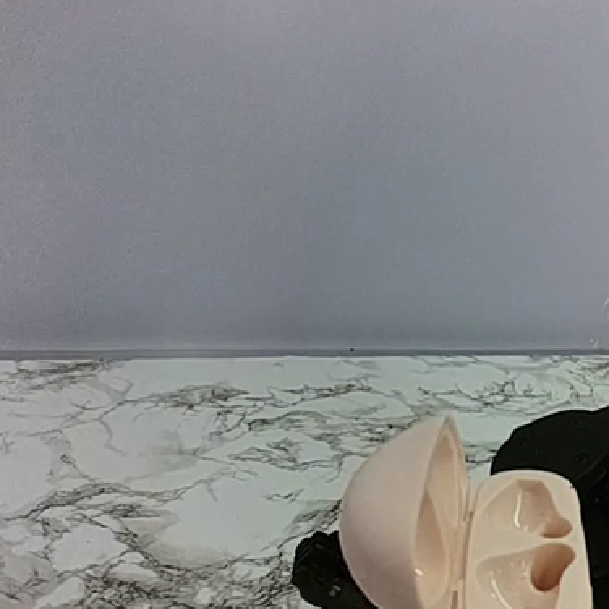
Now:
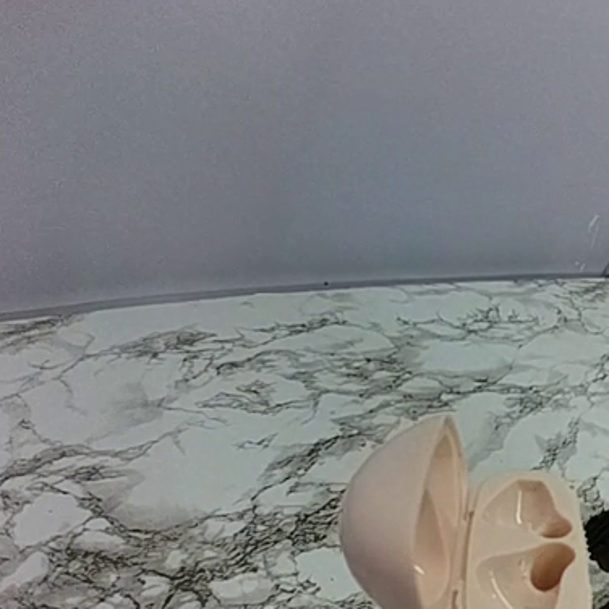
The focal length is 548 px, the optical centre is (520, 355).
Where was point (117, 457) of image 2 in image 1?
[153, 498]
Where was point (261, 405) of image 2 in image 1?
[289, 462]
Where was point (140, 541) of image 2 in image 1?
[172, 577]
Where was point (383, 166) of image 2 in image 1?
[411, 243]
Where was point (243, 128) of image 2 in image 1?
[283, 201]
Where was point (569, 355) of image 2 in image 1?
hidden
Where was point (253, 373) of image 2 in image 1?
[282, 431]
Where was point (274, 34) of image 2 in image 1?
[316, 115]
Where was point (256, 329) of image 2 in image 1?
[286, 390]
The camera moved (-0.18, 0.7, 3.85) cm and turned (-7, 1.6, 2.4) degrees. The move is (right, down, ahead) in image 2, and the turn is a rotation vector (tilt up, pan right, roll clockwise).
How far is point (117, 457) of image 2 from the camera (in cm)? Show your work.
Match in image 1: (153, 498)
Lens distortion: too large to triangulate
Estimated depth ≈ 31.5 cm
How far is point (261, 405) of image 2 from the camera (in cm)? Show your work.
Match in image 1: (289, 462)
Lens distortion: too large to triangulate
Estimated depth ≈ 41.5 cm
